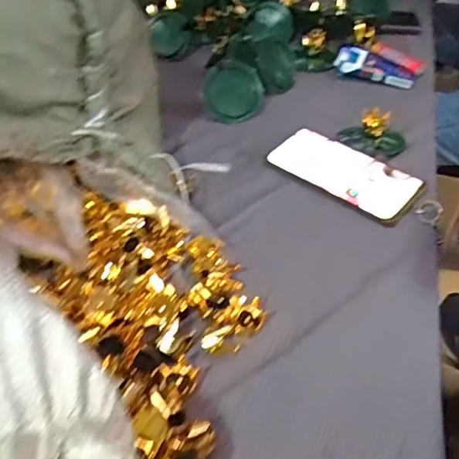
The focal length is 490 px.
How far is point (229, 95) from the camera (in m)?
0.60
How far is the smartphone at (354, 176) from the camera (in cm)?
53.0
